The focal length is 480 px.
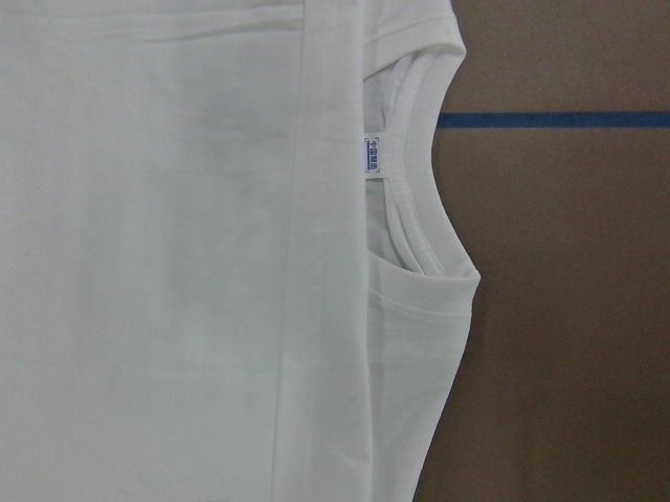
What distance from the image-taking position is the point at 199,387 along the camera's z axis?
298 millimetres

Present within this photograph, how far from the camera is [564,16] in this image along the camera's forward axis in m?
0.306

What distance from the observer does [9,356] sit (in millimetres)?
318

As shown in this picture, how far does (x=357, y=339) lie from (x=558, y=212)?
14.1cm

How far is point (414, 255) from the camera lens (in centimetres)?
29.1

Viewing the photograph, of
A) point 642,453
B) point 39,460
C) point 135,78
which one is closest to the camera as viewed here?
point 642,453

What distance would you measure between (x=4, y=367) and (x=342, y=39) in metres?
0.311

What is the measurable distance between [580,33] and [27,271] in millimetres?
392

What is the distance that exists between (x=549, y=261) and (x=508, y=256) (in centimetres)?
2.3

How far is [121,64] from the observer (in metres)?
0.345

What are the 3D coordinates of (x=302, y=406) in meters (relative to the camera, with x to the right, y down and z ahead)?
(-0.020, 0.093, 0.287)

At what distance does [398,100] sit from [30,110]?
10.38 inches

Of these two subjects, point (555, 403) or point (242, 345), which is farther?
point (242, 345)

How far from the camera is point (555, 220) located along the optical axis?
0.286 metres

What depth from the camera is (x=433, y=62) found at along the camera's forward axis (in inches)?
12.26

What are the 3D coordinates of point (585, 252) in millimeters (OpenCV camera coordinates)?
(145, 2, 280)

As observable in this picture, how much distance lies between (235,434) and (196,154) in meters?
0.181

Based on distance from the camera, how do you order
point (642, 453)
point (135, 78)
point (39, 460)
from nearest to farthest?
point (642, 453) → point (39, 460) → point (135, 78)

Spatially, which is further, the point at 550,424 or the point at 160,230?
the point at 160,230

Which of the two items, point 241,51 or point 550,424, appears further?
point 241,51

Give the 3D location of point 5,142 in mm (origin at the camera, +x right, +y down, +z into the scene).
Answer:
(-238, -77, 347)

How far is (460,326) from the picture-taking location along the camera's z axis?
0.911 feet

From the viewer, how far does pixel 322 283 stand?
0.968 ft
